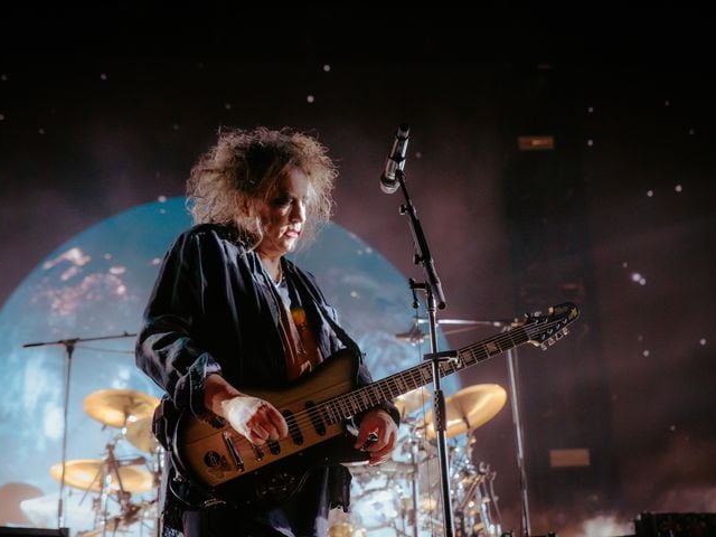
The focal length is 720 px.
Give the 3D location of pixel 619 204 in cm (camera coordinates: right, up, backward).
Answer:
(276, 68, -763)

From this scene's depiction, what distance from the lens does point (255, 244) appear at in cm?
257

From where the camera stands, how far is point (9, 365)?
6.63 meters

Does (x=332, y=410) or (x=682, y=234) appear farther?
(x=682, y=234)

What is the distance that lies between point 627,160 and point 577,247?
1147 mm

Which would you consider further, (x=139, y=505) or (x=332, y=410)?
(x=139, y=505)

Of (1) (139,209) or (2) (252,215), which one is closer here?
(2) (252,215)

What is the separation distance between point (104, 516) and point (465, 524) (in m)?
2.99

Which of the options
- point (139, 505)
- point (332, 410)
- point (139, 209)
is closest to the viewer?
point (332, 410)

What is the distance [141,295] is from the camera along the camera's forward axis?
275 inches

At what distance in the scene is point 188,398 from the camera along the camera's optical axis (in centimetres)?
195

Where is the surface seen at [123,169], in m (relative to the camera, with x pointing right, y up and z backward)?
(-2.32, 0.98, -7.04)

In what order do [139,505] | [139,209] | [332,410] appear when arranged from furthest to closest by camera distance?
[139,209], [139,505], [332,410]

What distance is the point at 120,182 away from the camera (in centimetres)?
702

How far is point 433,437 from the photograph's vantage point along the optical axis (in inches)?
233

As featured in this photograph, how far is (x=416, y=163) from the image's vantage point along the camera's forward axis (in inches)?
294

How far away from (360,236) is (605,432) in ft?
10.3

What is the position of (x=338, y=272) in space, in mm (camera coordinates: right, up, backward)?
(-196, -39, -7146)

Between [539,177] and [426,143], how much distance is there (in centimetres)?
124

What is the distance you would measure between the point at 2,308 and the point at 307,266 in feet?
9.51

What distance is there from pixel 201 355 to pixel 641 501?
627 cm

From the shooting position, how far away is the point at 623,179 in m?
7.68

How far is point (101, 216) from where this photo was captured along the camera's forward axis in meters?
6.96
